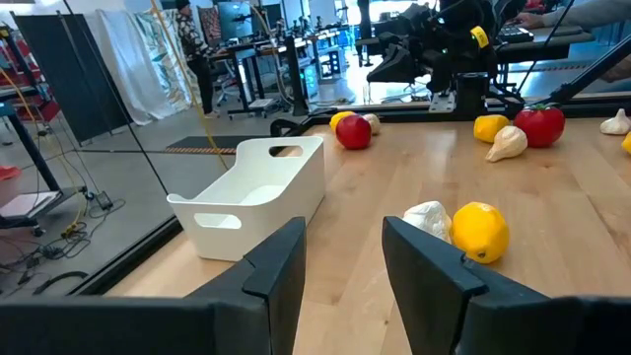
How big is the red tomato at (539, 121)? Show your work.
Real span: about 6.3 cm
Endpoints: (539, 106), (539, 147)
Span in pixels = 147 - 106 = 41 px
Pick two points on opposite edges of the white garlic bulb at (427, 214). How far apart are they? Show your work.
Real span: about 4.1 cm
Endpoints: (412, 207), (450, 226)
Span in pixels = sqrt((450 - 412)^2 + (226 - 207)^2) = 42 px
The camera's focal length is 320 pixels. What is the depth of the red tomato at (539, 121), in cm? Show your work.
Depth = focal length * real span / span in pixels = 320 * 6.3 / 41 = 49.2 cm
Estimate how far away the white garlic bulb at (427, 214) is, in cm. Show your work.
Depth = focal length * real span / span in pixels = 320 * 4.1 / 42 = 31.2 cm
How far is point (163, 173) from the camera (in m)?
3.08
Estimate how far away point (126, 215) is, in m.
2.40
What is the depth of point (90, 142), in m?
4.42
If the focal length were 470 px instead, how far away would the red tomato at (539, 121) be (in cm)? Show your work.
Depth = focal length * real span / span in pixels = 470 * 6.3 / 41 = 72.2 cm
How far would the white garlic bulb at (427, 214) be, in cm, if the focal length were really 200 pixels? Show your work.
Depth = focal length * real span / span in pixels = 200 * 4.1 / 42 = 19.5 cm
